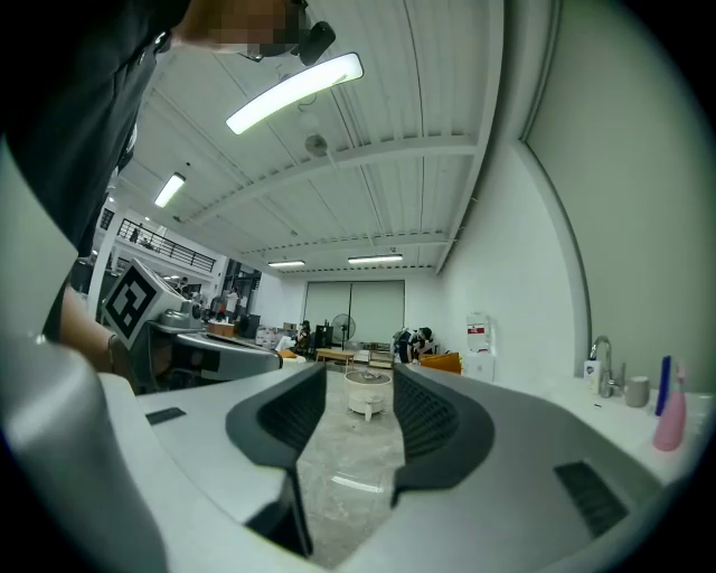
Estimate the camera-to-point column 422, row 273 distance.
4.57 meters

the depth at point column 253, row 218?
2.69 meters

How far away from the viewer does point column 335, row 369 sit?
3.58 meters

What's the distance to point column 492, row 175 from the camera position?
1.23 meters

